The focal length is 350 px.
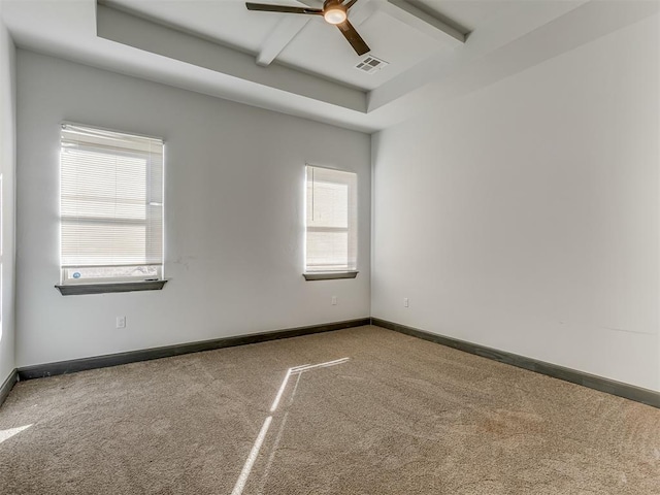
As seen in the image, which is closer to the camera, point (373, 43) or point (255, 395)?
point (255, 395)

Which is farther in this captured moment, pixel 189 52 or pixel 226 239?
pixel 226 239

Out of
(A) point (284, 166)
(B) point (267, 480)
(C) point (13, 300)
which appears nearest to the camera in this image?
(B) point (267, 480)

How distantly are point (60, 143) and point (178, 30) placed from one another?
1.43 meters

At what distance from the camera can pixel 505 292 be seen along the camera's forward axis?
347 cm

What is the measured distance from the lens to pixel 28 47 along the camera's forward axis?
114 inches

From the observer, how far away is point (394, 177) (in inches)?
187

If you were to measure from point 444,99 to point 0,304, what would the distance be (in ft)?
14.5

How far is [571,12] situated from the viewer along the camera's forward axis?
2516 mm

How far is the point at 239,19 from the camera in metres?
2.88

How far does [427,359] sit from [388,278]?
4.87 ft

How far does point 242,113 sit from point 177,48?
3.42ft

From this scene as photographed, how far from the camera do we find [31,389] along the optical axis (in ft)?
8.93

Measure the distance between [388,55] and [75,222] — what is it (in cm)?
331

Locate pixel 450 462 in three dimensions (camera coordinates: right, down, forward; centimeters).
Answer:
(63, 112, 182)

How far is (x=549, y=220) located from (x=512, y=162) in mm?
681

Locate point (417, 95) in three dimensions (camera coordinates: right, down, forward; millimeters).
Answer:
(950, -1659, 3801)

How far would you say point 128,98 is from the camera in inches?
132

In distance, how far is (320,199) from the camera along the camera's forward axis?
182 inches

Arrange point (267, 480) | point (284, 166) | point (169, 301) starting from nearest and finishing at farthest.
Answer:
1. point (267, 480)
2. point (169, 301)
3. point (284, 166)

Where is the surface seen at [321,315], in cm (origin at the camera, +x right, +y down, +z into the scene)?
(-12, 90, 464)

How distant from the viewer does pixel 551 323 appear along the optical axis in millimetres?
3119

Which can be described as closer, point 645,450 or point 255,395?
point 645,450
